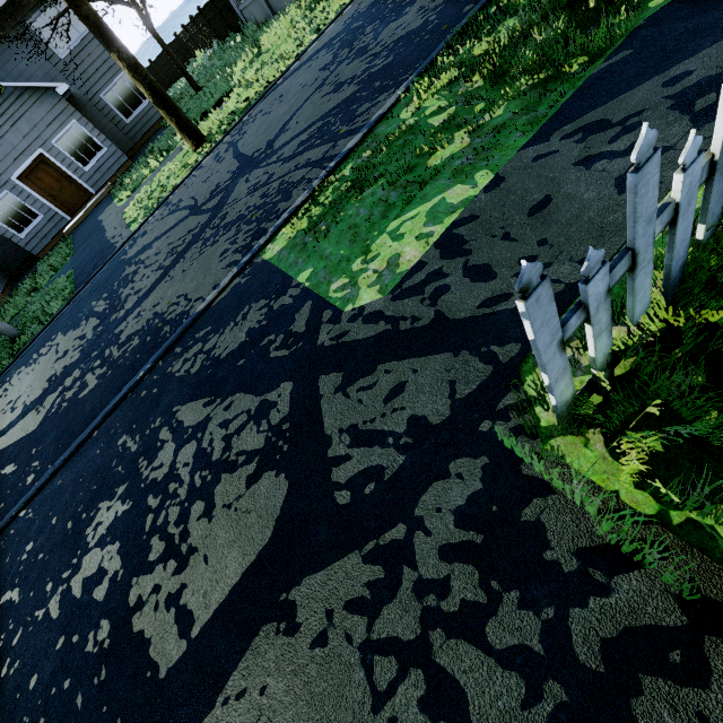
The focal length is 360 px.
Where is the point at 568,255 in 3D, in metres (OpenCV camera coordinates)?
(1.27, -0.65, 2.22)

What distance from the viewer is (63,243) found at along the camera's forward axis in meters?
14.8

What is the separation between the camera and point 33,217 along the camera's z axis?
1564 cm

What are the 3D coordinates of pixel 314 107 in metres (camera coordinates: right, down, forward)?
(-0.91, -4.90, 6.99)

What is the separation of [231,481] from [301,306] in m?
1.71

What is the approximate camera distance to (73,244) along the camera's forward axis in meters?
13.7

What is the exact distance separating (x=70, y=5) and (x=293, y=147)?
7.29m

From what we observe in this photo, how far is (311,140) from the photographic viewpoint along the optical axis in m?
6.15

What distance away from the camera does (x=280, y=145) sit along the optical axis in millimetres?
6926

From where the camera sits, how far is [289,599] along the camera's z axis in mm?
2047

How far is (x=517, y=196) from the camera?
2.71 meters

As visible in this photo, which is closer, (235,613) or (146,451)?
(235,613)

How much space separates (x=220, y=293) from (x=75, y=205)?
16.8m

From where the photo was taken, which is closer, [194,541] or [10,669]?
[194,541]

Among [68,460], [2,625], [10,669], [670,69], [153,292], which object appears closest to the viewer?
[670,69]

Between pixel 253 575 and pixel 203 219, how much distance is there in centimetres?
680

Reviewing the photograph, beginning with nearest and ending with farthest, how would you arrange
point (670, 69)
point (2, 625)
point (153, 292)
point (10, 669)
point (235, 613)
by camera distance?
1. point (235, 613)
2. point (670, 69)
3. point (10, 669)
4. point (2, 625)
5. point (153, 292)

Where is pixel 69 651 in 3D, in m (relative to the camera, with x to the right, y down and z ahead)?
(-2.24, 2.22, 2.78)

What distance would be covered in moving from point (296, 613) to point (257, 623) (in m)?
0.29

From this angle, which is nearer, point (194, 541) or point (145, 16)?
point (194, 541)

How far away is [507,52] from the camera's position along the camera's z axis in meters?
3.98

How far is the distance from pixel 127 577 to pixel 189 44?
36455 mm

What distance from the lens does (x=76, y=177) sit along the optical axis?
1577cm
